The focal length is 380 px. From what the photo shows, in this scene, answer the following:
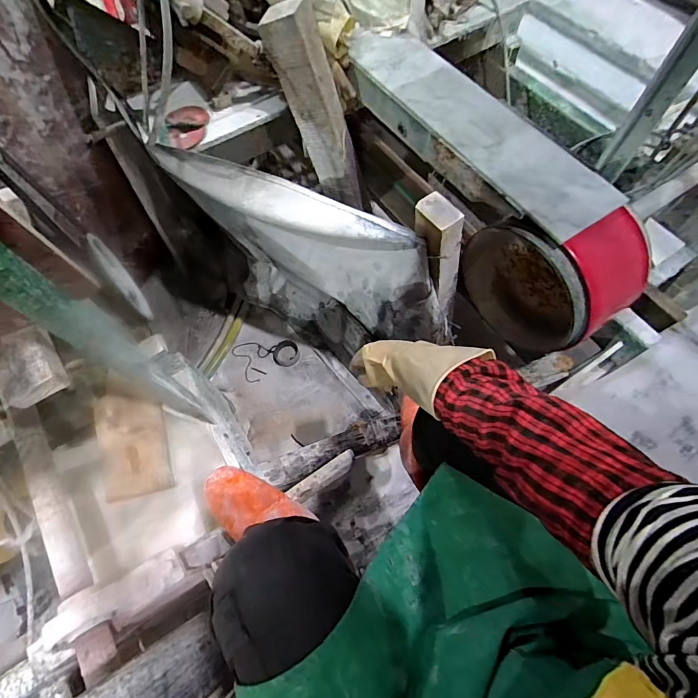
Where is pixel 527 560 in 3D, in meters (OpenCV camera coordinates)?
(0.190, 0.225, 0.405)

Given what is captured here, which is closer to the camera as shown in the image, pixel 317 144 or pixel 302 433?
pixel 317 144

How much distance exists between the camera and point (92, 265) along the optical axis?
757 millimetres

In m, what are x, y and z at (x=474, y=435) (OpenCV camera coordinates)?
(0.129, 0.088, 0.390)

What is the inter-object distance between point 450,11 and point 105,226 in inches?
43.96

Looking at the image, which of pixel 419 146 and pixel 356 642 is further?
pixel 419 146

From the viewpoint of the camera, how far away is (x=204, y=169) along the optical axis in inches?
31.10

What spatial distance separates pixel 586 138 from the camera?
1.072m

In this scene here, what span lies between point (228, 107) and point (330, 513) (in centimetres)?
107.5

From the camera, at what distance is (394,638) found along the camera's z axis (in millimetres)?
367

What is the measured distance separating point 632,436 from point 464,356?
1.027 m

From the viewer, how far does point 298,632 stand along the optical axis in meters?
0.308

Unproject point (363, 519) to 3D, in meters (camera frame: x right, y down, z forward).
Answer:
(0.044, 0.498, 1.117)

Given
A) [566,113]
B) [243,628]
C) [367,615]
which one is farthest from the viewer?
[566,113]

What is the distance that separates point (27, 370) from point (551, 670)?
69.1 centimetres

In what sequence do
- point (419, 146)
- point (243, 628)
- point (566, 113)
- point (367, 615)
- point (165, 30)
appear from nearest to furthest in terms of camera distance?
point (243, 628), point (367, 615), point (165, 30), point (419, 146), point (566, 113)

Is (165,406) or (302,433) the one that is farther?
(302,433)

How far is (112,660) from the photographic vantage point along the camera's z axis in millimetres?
492

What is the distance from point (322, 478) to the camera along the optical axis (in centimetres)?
74.7

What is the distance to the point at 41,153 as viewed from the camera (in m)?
0.938

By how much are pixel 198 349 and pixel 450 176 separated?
1045 mm

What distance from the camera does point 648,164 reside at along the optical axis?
1029 millimetres

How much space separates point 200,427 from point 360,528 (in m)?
0.572
